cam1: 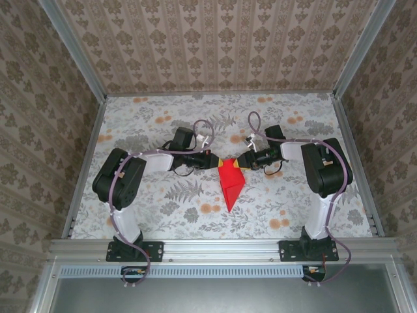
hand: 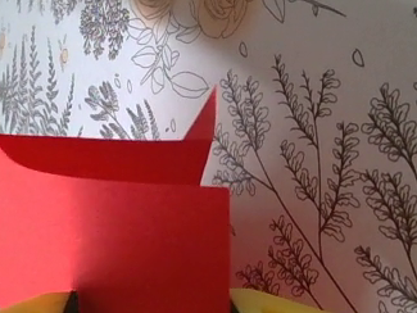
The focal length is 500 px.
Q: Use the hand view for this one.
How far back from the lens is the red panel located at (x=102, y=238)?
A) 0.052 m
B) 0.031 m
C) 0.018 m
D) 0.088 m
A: D
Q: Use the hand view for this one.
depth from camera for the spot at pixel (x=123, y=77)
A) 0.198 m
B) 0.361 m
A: A
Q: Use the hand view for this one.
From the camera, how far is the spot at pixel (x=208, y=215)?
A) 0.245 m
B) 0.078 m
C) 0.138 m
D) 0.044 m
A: B
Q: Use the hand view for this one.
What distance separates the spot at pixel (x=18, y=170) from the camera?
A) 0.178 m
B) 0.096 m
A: B
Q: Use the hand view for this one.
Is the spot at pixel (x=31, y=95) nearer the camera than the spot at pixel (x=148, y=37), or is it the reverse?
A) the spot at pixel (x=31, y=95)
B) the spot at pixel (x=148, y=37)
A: B
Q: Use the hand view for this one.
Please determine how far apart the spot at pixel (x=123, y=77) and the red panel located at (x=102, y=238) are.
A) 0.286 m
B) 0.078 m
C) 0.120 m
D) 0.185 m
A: C
